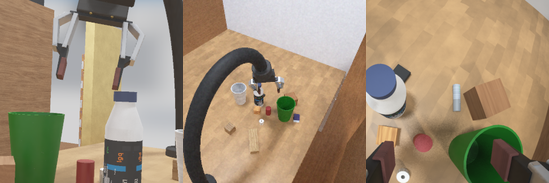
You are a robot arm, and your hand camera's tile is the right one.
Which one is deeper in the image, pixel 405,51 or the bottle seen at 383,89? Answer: Probably pixel 405,51.
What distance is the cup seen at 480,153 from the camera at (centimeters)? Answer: Somewhere near 27.7 centimetres.
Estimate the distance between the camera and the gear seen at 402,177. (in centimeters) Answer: Maybe 22.2 centimetres.
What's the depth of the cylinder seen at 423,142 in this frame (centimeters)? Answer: Around 21.8 centimetres.
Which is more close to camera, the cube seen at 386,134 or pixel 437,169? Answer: I'd say the cube seen at 386,134.
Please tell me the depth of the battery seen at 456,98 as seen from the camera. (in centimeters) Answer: About 28.5 centimetres from the camera.
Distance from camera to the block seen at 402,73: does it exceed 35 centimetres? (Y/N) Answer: N.
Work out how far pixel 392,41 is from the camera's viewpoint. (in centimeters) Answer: About 28.5 centimetres from the camera.
